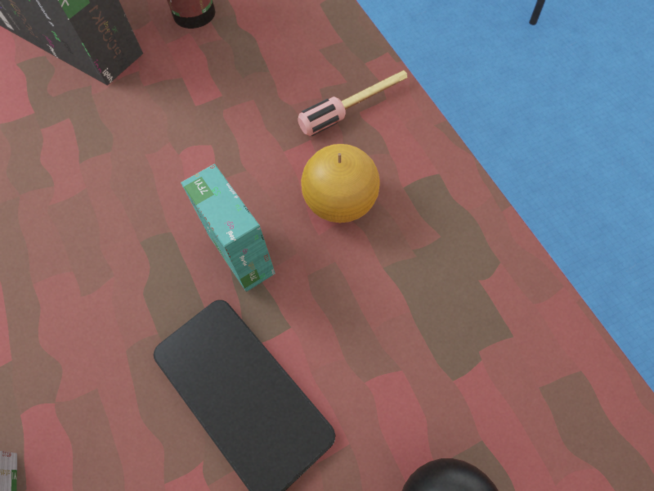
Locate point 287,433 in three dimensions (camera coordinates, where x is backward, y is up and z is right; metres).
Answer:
(-0.364, -0.136, -0.029)

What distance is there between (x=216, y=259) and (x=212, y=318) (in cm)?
5.8

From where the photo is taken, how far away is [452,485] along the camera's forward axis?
0.296m

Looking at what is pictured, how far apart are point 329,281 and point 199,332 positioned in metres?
0.115

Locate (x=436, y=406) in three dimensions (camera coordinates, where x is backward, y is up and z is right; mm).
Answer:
(-376, -120, 82)

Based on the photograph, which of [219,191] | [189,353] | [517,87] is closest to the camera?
[219,191]

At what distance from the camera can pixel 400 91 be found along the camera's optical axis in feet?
1.707

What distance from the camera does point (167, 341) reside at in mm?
399

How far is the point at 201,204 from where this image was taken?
0.366m

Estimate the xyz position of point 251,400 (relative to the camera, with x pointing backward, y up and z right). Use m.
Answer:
(-0.376, -0.116, -0.057)

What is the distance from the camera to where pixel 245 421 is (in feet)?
1.210

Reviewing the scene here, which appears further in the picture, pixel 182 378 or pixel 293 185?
pixel 293 185

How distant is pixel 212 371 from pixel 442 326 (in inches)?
7.29

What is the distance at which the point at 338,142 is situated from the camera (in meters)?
0.493

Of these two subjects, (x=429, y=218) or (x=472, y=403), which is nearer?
(x=472, y=403)

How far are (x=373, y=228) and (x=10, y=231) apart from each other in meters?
0.332

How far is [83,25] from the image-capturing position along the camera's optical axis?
482 mm

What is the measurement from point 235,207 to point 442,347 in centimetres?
19.4

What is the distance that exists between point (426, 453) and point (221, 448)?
5.79 inches

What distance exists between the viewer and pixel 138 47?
0.550 m

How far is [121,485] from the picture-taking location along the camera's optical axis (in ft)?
1.182

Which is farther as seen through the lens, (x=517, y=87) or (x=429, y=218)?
(x=517, y=87)

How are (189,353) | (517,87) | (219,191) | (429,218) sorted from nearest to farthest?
(219,191) < (189,353) < (429,218) < (517,87)
